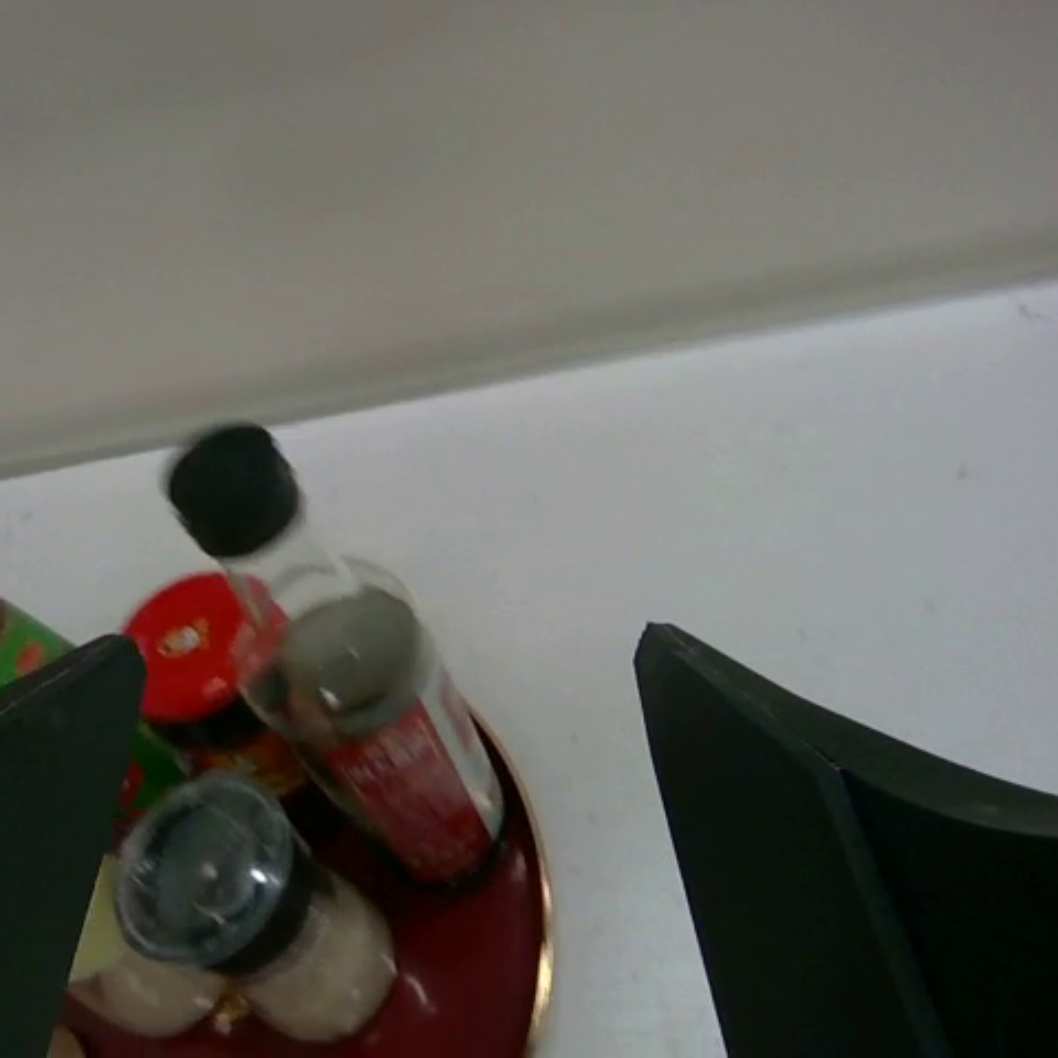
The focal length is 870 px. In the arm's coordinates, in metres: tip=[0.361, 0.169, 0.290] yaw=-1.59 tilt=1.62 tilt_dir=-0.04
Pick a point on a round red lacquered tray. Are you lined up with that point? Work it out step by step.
Round red lacquered tray: pixel (468, 992)
Spot straight below the gripper: (597, 1031)
Error right in the picture: about -0.050 m
Error up in the picture: about 0.018 m
Picture right, in the arm's axes = (cos(yaw), sin(yaw)) = (cos(-1.59), sin(-1.59)) = (-0.019, -1.000)
Picture up, in the arm's axes = (-sin(yaw), cos(yaw)) = (1.000, -0.019)
Move = error right * picture right + error up * picture up = -0.050 * (-0.019, -1.000) + 0.018 * (1.000, -0.019) = (0.019, 0.050) m
Target = tip + move = (0.361, 0.169) + (0.019, 0.050) = (0.380, 0.219) m
Distance to move = sqrt(0.019^2 + 0.050^2) = 0.053 m
Lined up (within 0.02 m)? 0.053 >= 0.02, so no
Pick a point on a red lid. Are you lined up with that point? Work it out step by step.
Red lid: pixel (184, 629)
Spot straight below the gripper: (597, 1031)
Error right in the picture: about -0.125 m
Error up in the picture: about 0.121 m
Picture right, in the arm's axes = (cos(yaw), sin(yaw)) = (cos(-1.59), sin(-1.59)) = (-0.019, -1.000)
Picture up, in the arm's axes = (-sin(yaw), cos(yaw)) = (1.000, -0.019)
Move = error right * picture right + error up * picture up = -0.125 * (-0.019, -1.000) + 0.121 * (1.000, -0.019) = (0.123, 0.123) m
Target = tip + move = (0.361, 0.169) + (0.123, 0.123) = (0.484, 0.292) m
Distance to move = sqrt(0.123^2 + 0.123^2) = 0.174 m
Lined up (within 0.02 m)? 0.174 >= 0.02, so no
